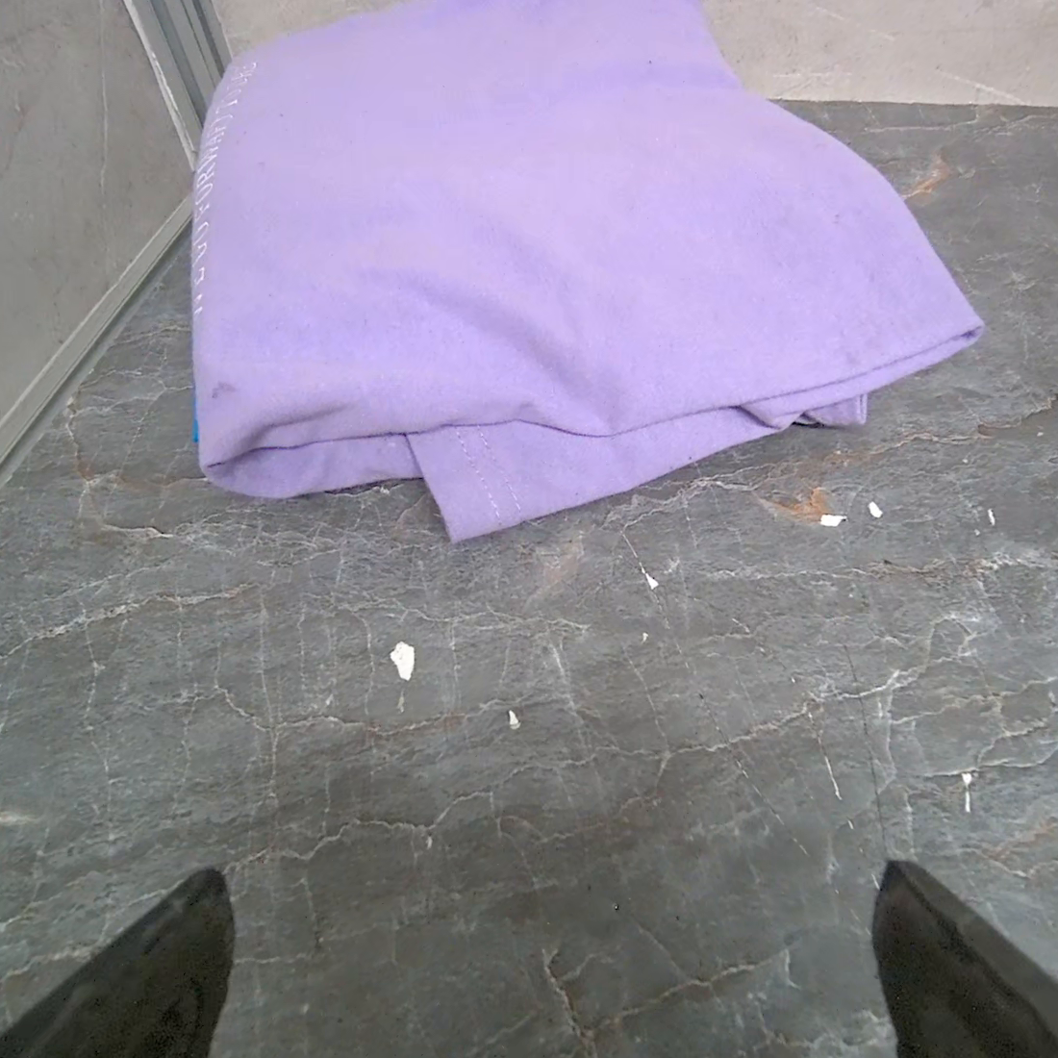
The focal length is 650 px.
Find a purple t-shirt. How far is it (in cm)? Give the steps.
Pixel: (546, 268)
Edge pixels: (193, 342), (846, 147)
Size in pixels = √((846 − 193)² + (342 − 147)²) = 681 px
Actual size ≈ 21.4 cm
Distance = focal length × actual size ÷ size in pixels = 650 × 21.4 ÷ 681 = 20.4 cm
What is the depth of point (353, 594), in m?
0.183
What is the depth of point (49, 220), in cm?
31.2
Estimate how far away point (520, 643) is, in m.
0.173
